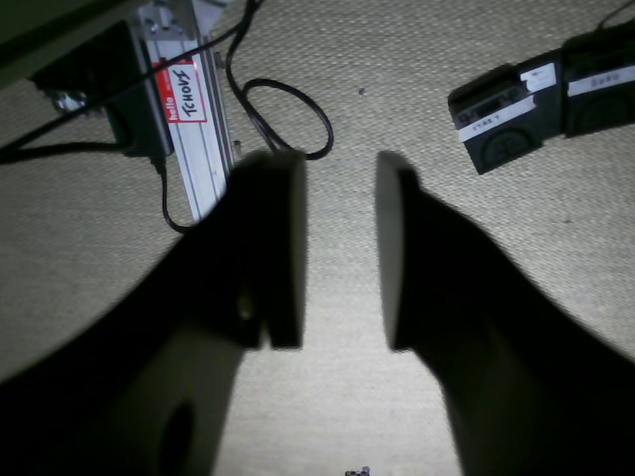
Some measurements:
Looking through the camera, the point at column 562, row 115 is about 51.3 cm away.
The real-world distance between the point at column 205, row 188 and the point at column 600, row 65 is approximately 48.1 cm.
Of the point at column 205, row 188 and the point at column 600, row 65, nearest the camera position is the point at column 600, row 65.
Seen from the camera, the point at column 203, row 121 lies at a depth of 53.6 cm.
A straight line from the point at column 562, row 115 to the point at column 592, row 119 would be 3.8 cm long.
